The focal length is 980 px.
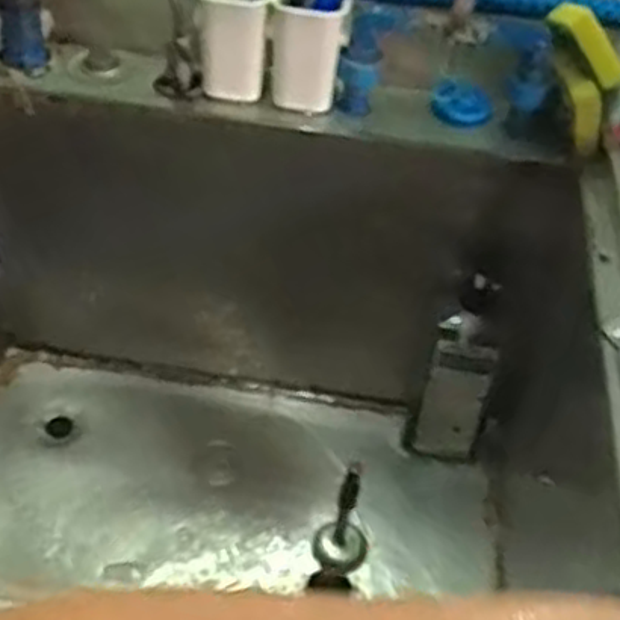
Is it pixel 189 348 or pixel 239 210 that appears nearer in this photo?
pixel 239 210

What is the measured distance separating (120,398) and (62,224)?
222mm

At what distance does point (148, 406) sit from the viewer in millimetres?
1192

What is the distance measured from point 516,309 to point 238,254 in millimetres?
370

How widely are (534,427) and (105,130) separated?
56.7 cm

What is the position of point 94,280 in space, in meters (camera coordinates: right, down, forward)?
(-0.274, -0.038, 1.236)

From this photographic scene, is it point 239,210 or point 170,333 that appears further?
point 170,333

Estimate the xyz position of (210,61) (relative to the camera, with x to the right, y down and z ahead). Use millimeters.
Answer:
(-99, -248, 964)

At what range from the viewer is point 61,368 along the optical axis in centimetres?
122.1

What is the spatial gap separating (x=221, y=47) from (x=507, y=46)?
0.907ft

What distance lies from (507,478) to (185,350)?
0.45 meters

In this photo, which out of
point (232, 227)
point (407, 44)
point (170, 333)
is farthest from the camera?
point (170, 333)

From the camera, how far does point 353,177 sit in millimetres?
1123

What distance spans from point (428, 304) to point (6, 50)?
58.8 cm

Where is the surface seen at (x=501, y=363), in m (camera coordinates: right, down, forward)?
(0.202, 0.056, 1.044)

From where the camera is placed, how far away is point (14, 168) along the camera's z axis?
1.08 metres

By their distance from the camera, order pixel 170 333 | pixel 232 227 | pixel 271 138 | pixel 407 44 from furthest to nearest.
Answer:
pixel 170 333, pixel 232 227, pixel 271 138, pixel 407 44

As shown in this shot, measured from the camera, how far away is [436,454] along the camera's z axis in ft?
3.91

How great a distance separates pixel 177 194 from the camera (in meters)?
1.13

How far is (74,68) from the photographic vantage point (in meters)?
1.00

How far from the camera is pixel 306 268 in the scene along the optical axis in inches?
48.33

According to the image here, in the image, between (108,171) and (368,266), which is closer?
(108,171)

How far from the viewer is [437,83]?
96.6cm
